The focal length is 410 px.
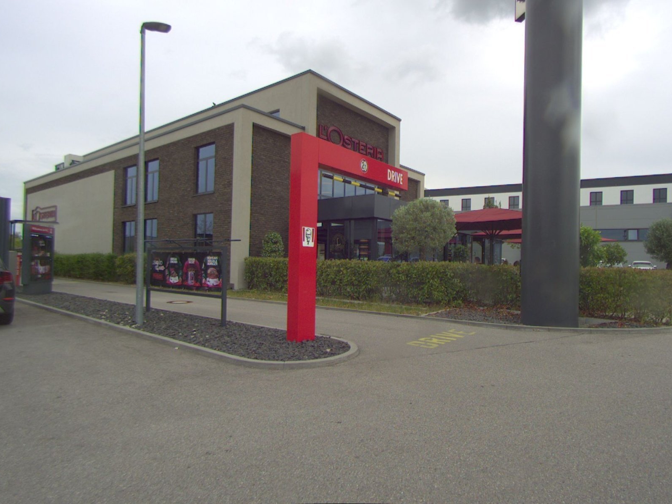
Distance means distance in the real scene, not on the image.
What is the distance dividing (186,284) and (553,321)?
319 inches

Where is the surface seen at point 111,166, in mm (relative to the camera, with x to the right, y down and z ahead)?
(-12779, -4663, 23935)

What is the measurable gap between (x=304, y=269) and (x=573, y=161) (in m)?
6.58

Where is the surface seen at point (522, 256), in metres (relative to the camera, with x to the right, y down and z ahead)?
(4.33, 0.10, 9.47)

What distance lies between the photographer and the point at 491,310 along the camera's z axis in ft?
34.6

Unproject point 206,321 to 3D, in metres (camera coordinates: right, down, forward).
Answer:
(-2.62, 1.35, 8.43)

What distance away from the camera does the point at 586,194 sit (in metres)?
65.9

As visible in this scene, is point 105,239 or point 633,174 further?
point 633,174

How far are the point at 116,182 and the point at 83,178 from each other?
5.15m

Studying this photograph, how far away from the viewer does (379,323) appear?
850 cm

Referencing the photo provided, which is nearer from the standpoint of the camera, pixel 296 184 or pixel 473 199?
pixel 296 184

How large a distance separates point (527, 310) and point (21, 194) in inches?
1580

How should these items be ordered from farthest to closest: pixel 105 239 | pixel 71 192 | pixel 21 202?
1. pixel 21 202
2. pixel 71 192
3. pixel 105 239

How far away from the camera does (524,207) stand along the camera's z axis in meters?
9.33

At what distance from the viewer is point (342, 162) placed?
7.35 metres

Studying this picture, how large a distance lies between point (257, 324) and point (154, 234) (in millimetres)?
14367

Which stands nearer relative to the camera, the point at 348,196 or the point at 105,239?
the point at 348,196

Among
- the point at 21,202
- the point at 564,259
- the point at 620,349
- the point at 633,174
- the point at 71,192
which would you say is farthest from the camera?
the point at 633,174

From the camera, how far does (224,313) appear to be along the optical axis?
966 cm

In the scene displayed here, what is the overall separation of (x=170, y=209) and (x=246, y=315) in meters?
11.8

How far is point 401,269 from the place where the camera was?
11.7 metres

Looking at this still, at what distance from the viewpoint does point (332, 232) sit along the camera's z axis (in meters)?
21.0

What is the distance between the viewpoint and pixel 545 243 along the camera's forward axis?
899 centimetres
